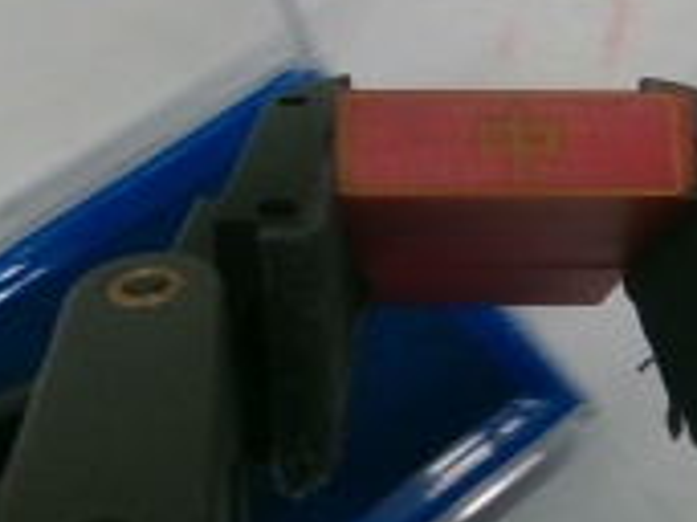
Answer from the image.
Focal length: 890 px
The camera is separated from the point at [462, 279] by 110 mm.
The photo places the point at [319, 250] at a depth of 81 mm.
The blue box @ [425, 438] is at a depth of 148 mm.
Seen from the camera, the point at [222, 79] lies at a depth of 192 mm.
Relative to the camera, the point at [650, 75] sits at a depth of 184 mm.
